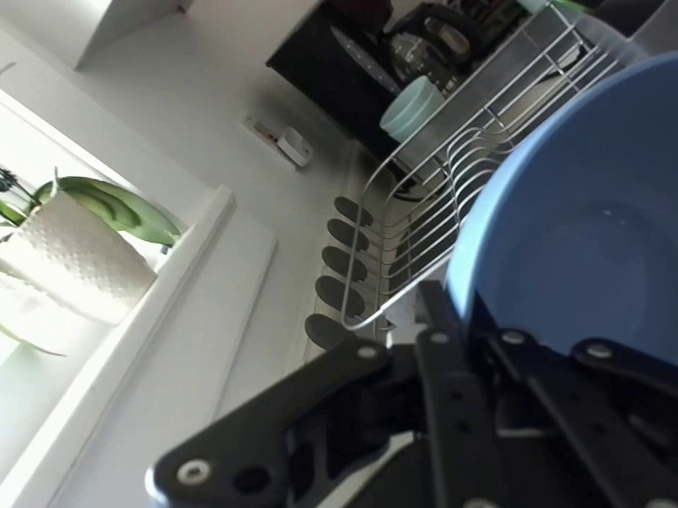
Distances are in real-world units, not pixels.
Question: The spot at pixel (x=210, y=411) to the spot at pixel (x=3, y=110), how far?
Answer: Straight line: 358 mm.

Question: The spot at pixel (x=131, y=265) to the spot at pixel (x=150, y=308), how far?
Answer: Straight line: 47 mm.

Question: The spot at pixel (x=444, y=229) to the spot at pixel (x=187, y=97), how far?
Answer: Straight line: 428 mm.

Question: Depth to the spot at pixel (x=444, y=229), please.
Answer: It's 591 mm away.

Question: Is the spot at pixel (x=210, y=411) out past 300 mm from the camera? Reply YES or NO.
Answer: YES

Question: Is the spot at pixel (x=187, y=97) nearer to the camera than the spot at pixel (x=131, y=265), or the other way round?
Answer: Going with the spot at pixel (x=131, y=265).

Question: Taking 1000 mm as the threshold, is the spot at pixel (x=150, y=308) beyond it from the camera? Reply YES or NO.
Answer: NO

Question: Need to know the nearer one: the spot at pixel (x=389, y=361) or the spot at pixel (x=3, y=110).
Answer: The spot at pixel (x=389, y=361) is closest.

